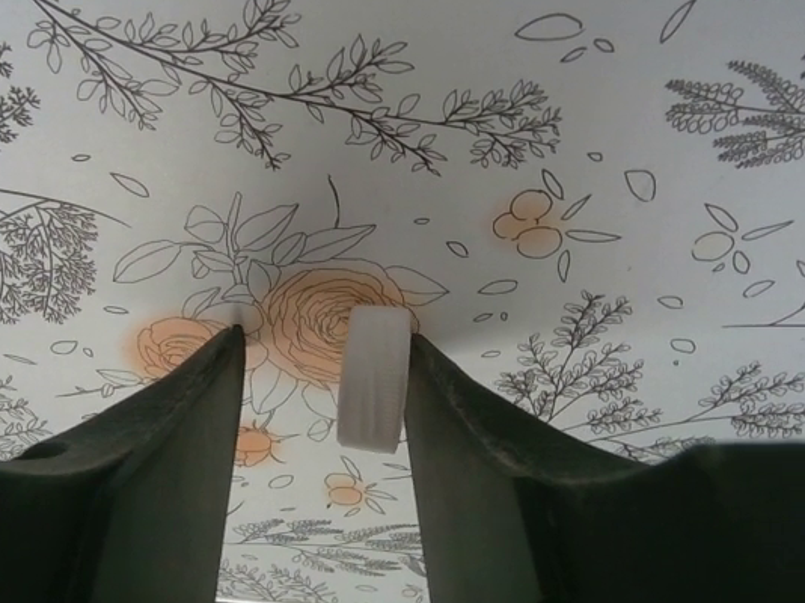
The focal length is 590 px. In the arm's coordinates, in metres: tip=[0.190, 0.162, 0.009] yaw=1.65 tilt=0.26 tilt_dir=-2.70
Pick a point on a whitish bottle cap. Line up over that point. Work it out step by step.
Whitish bottle cap: pixel (374, 376)
Going straight down, the gripper lands at: (320, 339)
Error right in the image ≈ 0.014 m
Error up in the image ≈ 0.008 m (as if seen from straight overhead; perspective puts the point's pixel below the landing spot)
Image right, in the arm's axes = (cos(yaw), sin(yaw)) = (cos(1.65), sin(1.65)) = (-0.079, 0.997)
Image up, in the arm's axes = (-sin(yaw), cos(yaw)) = (-0.997, -0.079)
Move = error right · image right + error up · image up = 0.014 · (-0.079, 0.997) + 0.008 · (-0.997, -0.079) = (-0.009, 0.013) m
New position = tip + move = (0.190, 0.162) + (-0.009, 0.013) = (0.181, 0.175) m
Length of the move = √((-0.009)² + 0.013²) = 0.016 m
Lined up before the move (within 0.02 m)? 0.016 < 0.02, so yes
